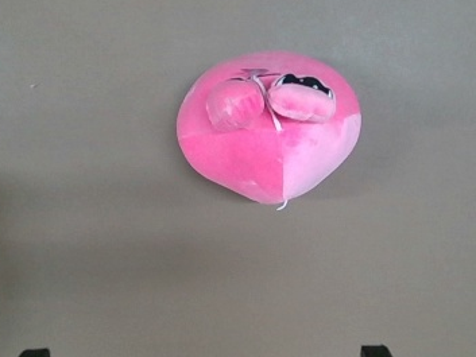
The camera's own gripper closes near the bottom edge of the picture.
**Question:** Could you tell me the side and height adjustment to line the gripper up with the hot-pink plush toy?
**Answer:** 3.8 centimeters right and 6.3 centimeters up, then it's aligned.

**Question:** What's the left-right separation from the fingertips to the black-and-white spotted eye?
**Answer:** It comes to 5.3 centimeters right.

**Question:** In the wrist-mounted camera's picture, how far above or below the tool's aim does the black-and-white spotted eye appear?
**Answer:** Shift 10.0 centimeters up to line up.

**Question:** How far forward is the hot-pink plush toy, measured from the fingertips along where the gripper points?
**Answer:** Around 29.9 centimeters forward.

